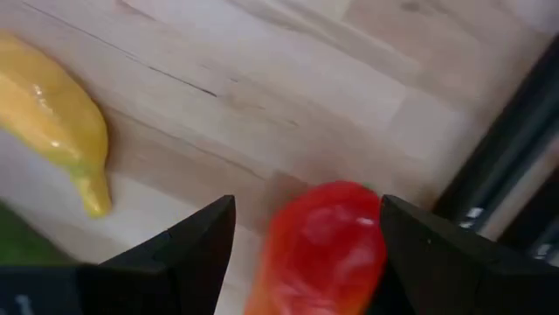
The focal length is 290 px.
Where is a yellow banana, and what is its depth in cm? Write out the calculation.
Pixel: (51, 116)
Edge pixels: (30, 145), (83, 91)
Size in pixels = √((83 − 30)² + (145 − 91)²) = 76 px
Actual size ≈ 3.5 cm
Depth = focal length × actual size ÷ size in pixels = 290 × 3.5 ÷ 76 = 13.4 cm
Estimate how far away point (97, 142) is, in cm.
14.6
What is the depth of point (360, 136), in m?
0.164
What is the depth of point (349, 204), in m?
0.144
